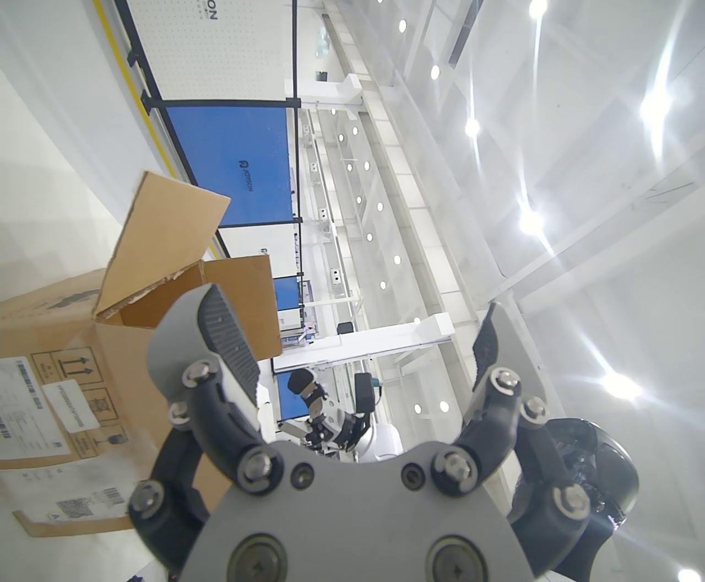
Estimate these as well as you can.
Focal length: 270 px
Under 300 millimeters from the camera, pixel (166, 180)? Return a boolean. True
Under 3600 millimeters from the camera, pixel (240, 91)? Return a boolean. True
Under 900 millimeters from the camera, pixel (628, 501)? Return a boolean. True
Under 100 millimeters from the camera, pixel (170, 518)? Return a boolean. True
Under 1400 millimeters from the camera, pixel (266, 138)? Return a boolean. False
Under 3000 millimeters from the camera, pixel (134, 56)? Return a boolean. True
